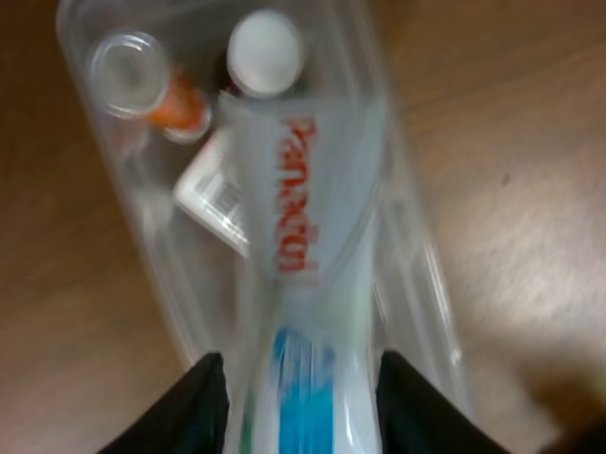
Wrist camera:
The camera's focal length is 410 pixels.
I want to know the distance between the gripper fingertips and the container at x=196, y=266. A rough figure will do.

Estimated at 8 in.

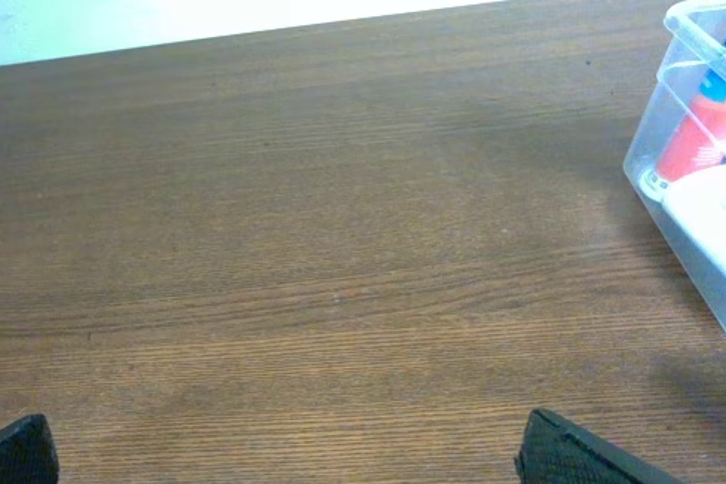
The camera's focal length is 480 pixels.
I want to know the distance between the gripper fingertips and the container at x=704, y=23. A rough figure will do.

Estimated at 13 in.

